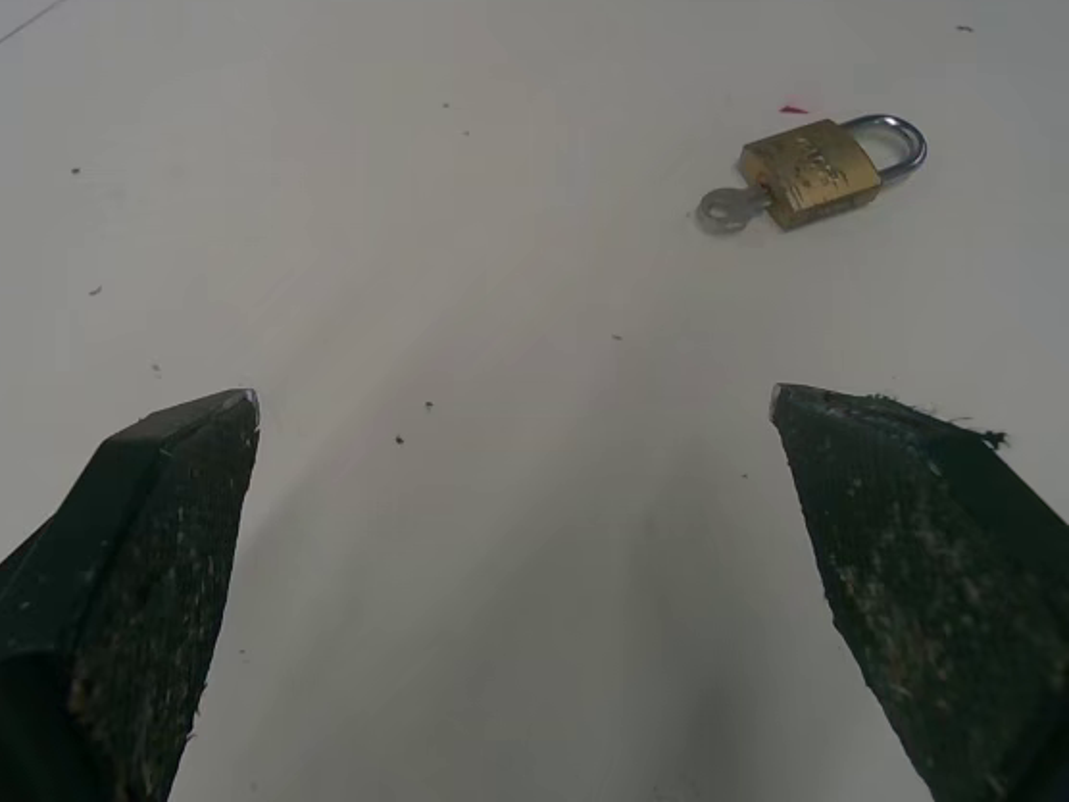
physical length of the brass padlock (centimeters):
5.7
